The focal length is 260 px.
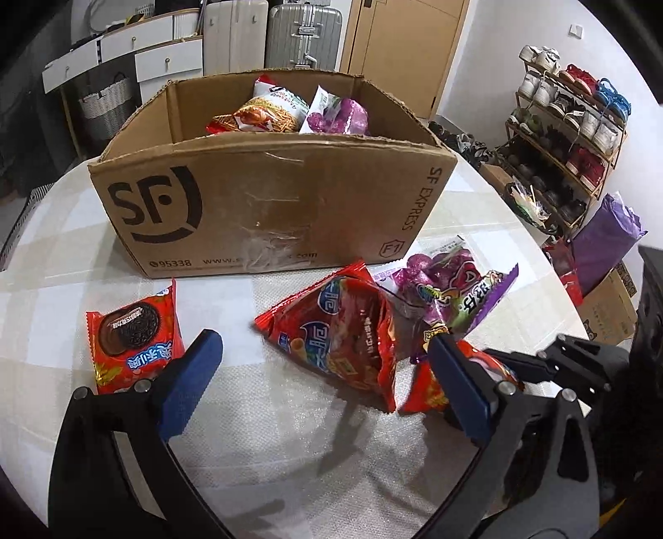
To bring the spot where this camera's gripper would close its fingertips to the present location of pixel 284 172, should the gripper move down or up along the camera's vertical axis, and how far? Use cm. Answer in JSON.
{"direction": "up", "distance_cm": 8.7}

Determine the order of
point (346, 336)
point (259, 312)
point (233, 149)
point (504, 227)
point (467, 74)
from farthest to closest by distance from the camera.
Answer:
point (467, 74) → point (504, 227) → point (259, 312) → point (346, 336) → point (233, 149)

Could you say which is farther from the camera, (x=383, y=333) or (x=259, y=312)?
(x=259, y=312)

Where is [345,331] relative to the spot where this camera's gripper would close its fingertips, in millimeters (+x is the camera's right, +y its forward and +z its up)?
(12, 18, -7)

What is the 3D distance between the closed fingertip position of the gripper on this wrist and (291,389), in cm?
6.8

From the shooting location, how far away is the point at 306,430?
14.5 centimetres

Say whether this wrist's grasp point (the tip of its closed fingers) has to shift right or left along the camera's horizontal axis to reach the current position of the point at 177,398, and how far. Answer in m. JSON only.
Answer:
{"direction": "left", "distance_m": 0.050}

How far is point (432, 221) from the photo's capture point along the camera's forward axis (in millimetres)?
285

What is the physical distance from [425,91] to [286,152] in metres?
3.07

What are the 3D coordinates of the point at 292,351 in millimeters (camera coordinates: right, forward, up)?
(-23, 171, -63)

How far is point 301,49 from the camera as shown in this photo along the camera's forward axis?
1.07 meters

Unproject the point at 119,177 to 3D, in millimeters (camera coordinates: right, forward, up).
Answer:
(-124, 111, 51)

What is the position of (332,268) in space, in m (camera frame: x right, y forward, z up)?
(0.006, 0.234, -0.006)

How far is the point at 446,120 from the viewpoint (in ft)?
8.14

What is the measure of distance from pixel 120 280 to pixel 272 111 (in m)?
0.22

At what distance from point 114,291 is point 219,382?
0.487ft

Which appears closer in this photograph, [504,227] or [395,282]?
[395,282]

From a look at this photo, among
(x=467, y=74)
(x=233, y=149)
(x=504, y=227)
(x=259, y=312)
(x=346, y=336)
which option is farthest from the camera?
(x=467, y=74)

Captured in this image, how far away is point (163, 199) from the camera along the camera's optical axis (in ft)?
0.44

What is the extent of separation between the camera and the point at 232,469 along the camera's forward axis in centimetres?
11.8

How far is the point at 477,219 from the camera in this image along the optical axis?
1.011 feet

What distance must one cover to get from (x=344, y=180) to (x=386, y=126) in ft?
0.37

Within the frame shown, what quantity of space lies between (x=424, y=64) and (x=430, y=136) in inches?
114.15

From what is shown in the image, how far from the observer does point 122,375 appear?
4.70 inches

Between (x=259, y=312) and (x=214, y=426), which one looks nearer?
(x=214, y=426)

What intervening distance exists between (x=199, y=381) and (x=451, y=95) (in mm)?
3421

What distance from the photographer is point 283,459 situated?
0.13 meters
